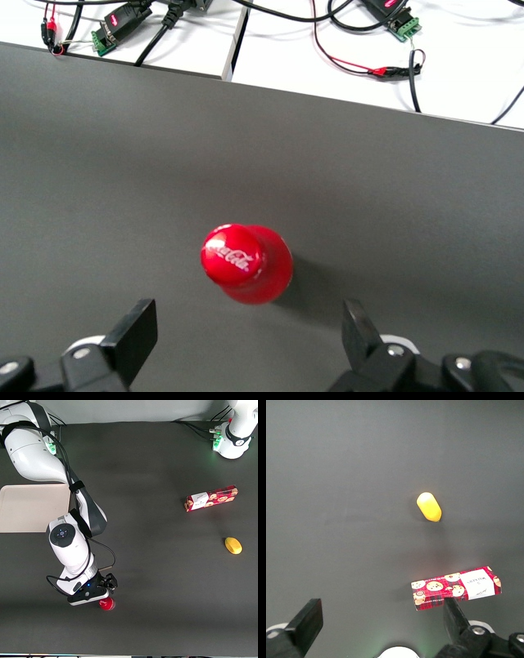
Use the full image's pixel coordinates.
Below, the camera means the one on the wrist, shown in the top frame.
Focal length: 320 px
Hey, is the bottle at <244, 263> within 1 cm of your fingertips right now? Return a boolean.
False

